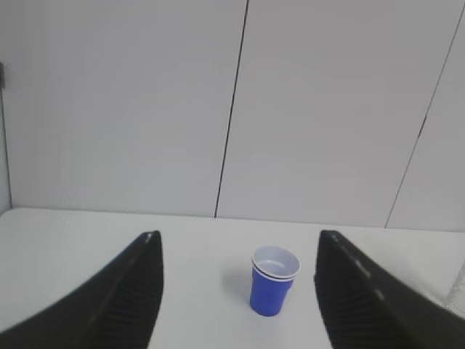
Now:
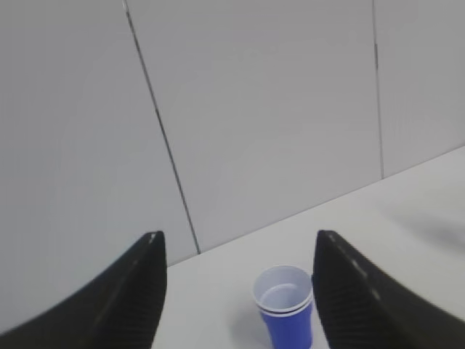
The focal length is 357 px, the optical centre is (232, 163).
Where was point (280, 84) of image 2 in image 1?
[337, 116]
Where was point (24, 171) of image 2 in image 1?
[123, 97]
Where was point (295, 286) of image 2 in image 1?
[284, 267]
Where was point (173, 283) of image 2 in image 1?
[188, 229]
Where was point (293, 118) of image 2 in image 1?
[335, 147]
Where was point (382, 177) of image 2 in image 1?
[385, 227]
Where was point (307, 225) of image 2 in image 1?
[308, 235]
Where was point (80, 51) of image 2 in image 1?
[203, 29]
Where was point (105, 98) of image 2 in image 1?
[204, 70]
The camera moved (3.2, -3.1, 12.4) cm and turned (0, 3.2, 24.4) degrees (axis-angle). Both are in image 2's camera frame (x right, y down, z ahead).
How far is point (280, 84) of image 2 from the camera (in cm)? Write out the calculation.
Same point in image 1: (337, 116)
Lens distortion: small
Without the rotation = (337, 116) rotated by (0, -3.2, -24.4) degrees = (288, 82)
Shift in x = 288 − 280 = 8 px, too small to triangulate
Depth ≈ 60.1 cm
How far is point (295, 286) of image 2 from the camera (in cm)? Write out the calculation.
Same point in image 1: (284, 267)
Lens distortion: small
Without the rotation = (284, 267) rotated by (0, -3.2, -24.4) degrees = (302, 240)
Shift in y = 240 − 286 = -46 px
Pixels from centre = 240 − 163 = 77 px
Depth = (focal length × move down − pixels from centre × move ahead) ÷ shift = (357 × (-3.1) − 77 × 12.4) ÷ (-46) = (-1106.7 − 954.8) ÷ (-46) = -2061.5 ÷ (-46) = 44.8 cm
